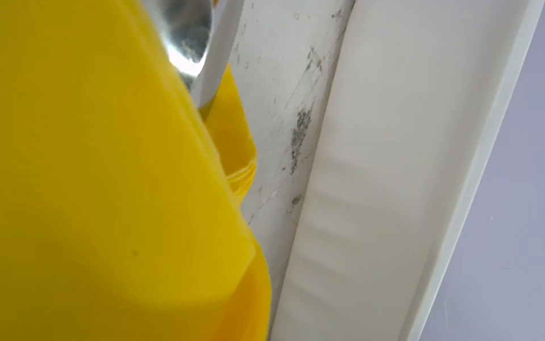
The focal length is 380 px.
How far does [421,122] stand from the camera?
0.164 meters

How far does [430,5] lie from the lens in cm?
16.8

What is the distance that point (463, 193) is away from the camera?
155mm

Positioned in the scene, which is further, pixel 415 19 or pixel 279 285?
pixel 279 285

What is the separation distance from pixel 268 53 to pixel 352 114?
0.189 feet

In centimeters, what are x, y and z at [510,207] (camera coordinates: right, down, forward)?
(27.9, 4.7, 51.7)

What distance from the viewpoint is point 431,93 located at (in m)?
0.163

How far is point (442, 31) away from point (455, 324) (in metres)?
0.469

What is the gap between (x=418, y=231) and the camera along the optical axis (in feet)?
0.532

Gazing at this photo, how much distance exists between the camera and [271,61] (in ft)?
0.472

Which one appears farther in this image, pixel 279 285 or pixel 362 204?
pixel 279 285

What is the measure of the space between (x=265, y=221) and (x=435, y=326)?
1.508 ft

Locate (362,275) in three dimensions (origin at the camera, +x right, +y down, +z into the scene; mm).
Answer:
(38, 44, 176)

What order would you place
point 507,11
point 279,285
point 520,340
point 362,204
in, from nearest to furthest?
point 507,11 → point 362,204 → point 279,285 → point 520,340

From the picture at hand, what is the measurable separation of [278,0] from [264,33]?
0.012 metres

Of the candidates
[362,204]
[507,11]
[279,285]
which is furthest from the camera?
[279,285]

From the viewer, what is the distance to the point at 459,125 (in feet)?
0.512

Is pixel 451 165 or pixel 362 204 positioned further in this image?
pixel 362 204

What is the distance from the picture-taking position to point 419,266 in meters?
0.161

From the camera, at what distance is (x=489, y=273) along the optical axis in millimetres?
519

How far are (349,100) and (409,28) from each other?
0.033 meters

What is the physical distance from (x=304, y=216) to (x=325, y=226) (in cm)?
1.3

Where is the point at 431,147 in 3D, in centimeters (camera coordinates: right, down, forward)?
(5.8, -0.6, 16.1)
